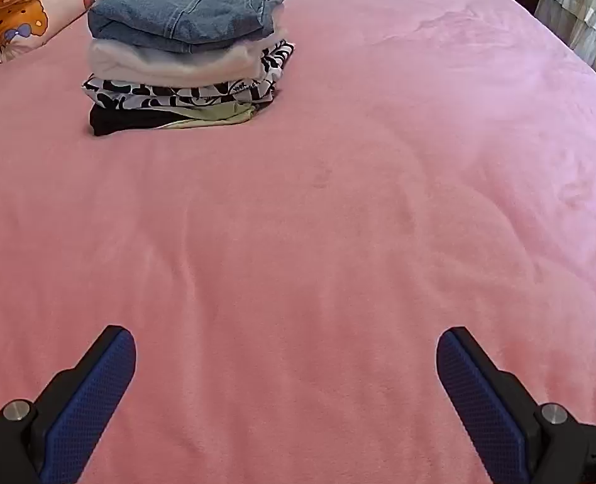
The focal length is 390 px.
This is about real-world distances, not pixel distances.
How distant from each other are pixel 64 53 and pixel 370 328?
93.1cm

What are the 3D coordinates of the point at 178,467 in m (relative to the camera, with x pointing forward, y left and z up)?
(0.252, 0.090, -0.175)

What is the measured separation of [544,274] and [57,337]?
0.494 meters

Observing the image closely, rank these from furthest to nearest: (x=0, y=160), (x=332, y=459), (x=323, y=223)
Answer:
(x=0, y=160), (x=323, y=223), (x=332, y=459)

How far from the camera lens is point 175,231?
15.50 inches

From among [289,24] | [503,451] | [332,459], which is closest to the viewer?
[503,451]

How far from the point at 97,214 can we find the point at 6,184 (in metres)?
0.206

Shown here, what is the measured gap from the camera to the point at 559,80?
24.17 inches

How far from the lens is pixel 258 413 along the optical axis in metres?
0.277

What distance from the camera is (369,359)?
0.992 feet

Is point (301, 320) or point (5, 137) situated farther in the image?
point (5, 137)

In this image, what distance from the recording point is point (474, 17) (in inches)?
32.21

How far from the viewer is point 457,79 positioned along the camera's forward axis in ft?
1.953

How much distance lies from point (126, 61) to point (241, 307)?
370 mm

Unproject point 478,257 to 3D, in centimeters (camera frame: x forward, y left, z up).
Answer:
(36.4, -18.3, -1.7)

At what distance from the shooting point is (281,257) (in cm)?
36.7

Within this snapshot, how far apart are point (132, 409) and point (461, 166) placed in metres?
0.447

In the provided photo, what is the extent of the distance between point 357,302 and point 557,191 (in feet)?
1.050

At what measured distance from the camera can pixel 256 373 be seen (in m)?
0.297

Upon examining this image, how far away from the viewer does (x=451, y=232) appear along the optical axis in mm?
385

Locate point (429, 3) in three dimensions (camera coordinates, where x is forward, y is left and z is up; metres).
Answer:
(0.878, -0.370, 0.652)

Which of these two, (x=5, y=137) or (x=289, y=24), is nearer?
(x=5, y=137)

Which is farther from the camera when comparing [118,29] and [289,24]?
[289,24]
